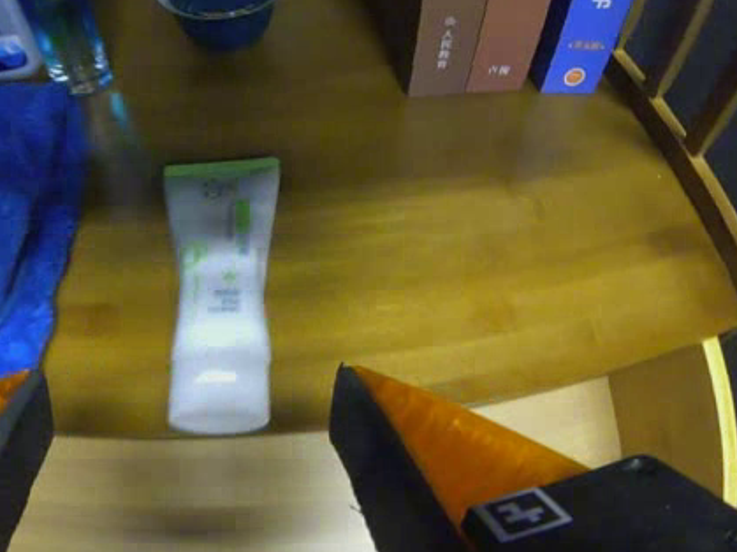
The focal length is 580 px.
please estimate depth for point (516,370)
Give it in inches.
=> 9.5 inches.
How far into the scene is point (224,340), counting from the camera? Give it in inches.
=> 7.9 inches.
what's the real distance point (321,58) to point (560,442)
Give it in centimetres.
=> 30.8 centimetres.
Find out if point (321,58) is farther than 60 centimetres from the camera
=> No.
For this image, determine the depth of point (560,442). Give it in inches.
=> 13.2 inches.
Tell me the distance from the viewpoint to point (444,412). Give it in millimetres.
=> 131 millimetres.
